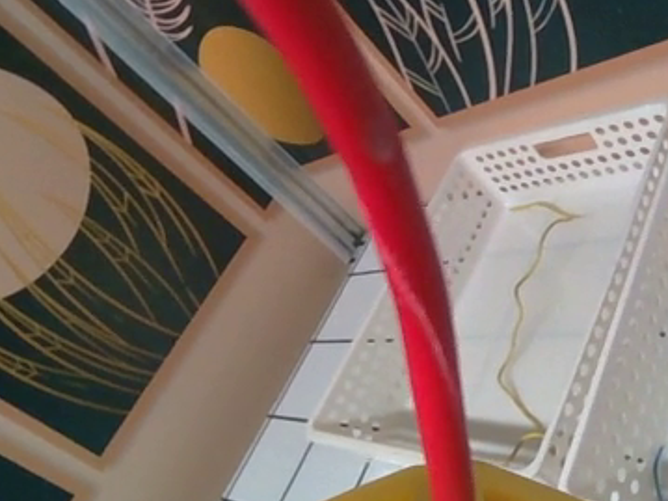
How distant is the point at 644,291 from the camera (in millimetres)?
471

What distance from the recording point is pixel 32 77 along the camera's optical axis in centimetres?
83.3

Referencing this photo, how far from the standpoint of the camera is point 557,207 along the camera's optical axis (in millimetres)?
706

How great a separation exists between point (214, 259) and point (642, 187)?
0.562 metres

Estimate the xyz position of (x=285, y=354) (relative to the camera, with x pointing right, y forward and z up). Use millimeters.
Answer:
(-60, 967, -134)

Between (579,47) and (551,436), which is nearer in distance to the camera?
(551,436)

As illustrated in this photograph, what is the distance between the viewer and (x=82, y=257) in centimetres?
84.3

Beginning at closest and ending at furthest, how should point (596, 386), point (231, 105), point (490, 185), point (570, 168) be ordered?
point (596, 386), point (570, 168), point (490, 185), point (231, 105)

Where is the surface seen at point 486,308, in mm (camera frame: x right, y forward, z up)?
(146, 690, -55)

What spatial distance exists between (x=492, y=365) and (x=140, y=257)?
0.445 meters

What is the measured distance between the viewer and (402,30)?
2.280 ft

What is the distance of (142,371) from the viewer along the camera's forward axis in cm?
86.4

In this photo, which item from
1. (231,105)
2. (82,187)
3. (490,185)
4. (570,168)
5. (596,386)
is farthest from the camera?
(231,105)

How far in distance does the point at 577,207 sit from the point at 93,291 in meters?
0.526

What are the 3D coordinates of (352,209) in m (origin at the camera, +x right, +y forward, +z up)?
(0.027, 1.002, 0.056)

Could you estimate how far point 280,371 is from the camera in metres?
0.954

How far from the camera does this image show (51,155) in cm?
83.6

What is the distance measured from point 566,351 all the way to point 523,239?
16.6 cm

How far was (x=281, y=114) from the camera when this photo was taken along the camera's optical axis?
90.3cm

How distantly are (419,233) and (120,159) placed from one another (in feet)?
2.872

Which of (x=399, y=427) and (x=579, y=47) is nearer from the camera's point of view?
(x=579, y=47)

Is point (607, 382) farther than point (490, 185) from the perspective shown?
No

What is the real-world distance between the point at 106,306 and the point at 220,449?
0.698ft
